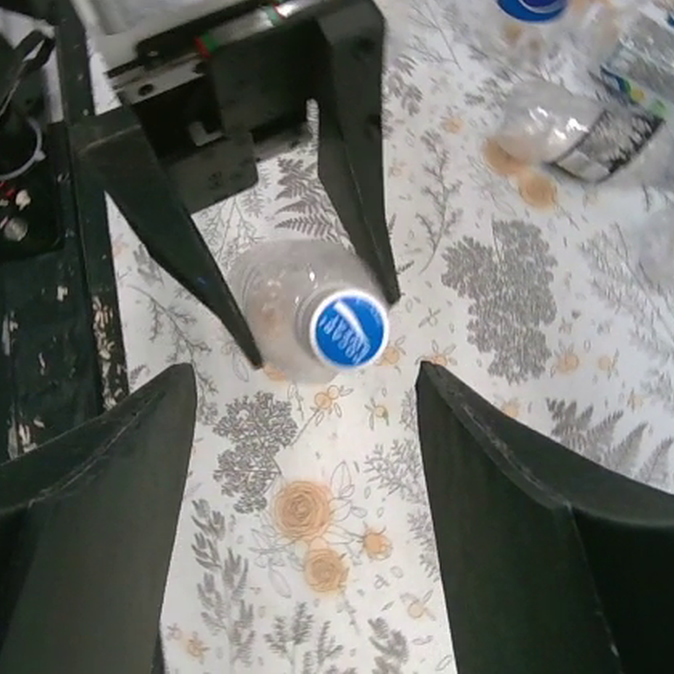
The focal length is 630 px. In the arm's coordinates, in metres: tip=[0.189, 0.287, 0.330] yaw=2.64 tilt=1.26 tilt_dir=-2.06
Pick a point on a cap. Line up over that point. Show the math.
Cap: pixel (349, 329)
Where the gripper would land: (328, 494)
Error right in the image ≈ 0.012 m
Error up in the image ≈ 0.032 m
Image right, in the arm's axes = (cos(yaw), sin(yaw)) = (cos(2.64), sin(2.64)) = (-0.877, 0.481)
Image up, in the arm's axes = (-sin(yaw), cos(yaw)) = (-0.481, -0.877)
Move = error right × image right + error up × image up = 0.012 × (-0.877, 0.481) + 0.032 × (-0.481, -0.877) = (-0.026, -0.022) m
New position = tip + move = (0.189, 0.287) + (-0.026, -0.022) = (0.163, 0.265) m
Distance to move = √((-0.026)² + (-0.022)²) = 0.034 m
Already lined up (within 0.02 m)? 0.034 ≥ 0.02, so no
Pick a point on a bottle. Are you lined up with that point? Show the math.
Bottle: pixel (313, 305)
Where the gripper would land: (328, 494)
Error right in the image ≈ -0.001 m
Error up in the image ≈ 0.041 m
Image right, in the arm's axes = (cos(yaw), sin(yaw)) = (cos(2.64), sin(2.64)) = (-0.877, 0.481)
Image up, in the arm's axes = (-sin(yaw), cos(yaw)) = (-0.481, -0.877)
Move = error right × image right + error up × image up = -0.001 × (-0.877, 0.481) + 0.041 × (-0.481, -0.877) = (-0.019, -0.036) m
New position = tip + move = (0.189, 0.287) + (-0.019, -0.036) = (0.170, 0.251) m
Distance to move = √((-0.019)² + (-0.036)²) = 0.041 m
Lined up (within 0.02 m)? 0.041 ≥ 0.02, so no
